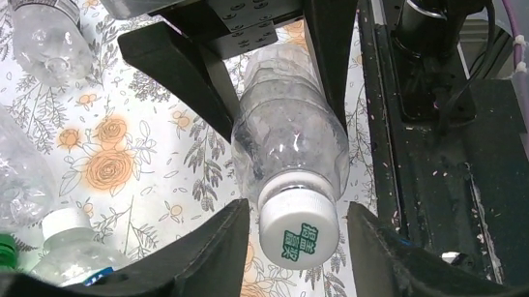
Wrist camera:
Input: Would the gripper have to move left or right to meet the labelled bottle at pixel (50, 48)?
Output: The labelled bottle at pixel (50, 48)? left.
Input: How much further along its pointing direction must the tool tip go to reach the level of the labelled bottle at pixel (50, 48) in cm?
Output: 21.4 cm or so.
Input: How far apart sideways are the gripper tips and the white cap at pixel (300, 225), and in what direction in cm?
Output: Best guess: 0.1 cm to the right.
